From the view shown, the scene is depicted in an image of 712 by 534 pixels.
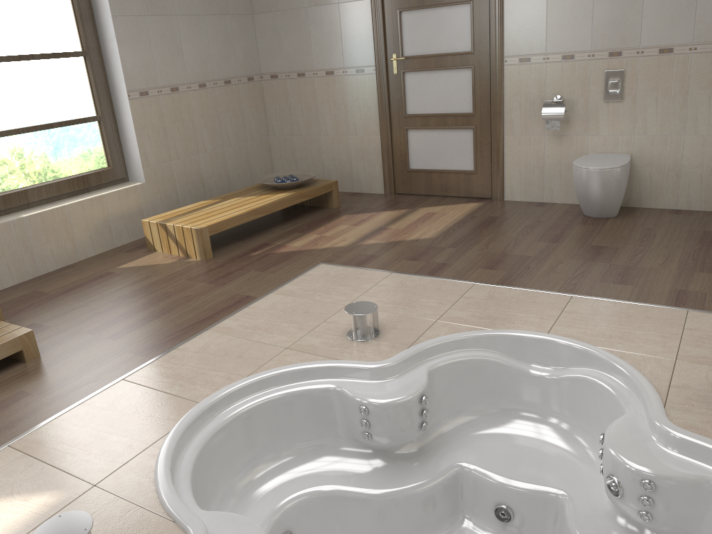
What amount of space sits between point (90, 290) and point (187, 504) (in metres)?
2.15

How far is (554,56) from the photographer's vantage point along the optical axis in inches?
169

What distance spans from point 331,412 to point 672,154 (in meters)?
3.03

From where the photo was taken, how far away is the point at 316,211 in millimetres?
5024

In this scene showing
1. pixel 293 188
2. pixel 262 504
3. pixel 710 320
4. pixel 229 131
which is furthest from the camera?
pixel 229 131

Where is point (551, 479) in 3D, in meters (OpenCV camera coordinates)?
(0.75, 0.82, 2.37)

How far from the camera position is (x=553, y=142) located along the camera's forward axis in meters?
4.49

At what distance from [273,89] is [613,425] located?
4.45 m

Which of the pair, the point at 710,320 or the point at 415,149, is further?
the point at 415,149

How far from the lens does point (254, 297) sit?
11.0ft

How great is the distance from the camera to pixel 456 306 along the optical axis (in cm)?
301

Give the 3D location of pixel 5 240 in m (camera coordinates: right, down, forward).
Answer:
(-2.17, -0.17, 3.82)

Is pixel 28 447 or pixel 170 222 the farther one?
pixel 170 222

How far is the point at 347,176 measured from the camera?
217 inches

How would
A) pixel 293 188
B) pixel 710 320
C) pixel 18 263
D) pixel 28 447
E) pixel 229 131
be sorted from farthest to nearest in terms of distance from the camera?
pixel 229 131 → pixel 293 188 → pixel 18 263 → pixel 710 320 → pixel 28 447

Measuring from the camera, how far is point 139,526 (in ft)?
5.79

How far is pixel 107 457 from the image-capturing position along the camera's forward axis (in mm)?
2090

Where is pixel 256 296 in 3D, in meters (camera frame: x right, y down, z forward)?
(-0.54, 0.16, 3.36)

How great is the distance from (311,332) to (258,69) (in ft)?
11.5

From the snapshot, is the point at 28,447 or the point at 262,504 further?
the point at 262,504

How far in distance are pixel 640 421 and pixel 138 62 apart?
405 cm

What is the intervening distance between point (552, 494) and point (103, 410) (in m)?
1.74

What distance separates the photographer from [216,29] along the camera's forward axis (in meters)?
5.12
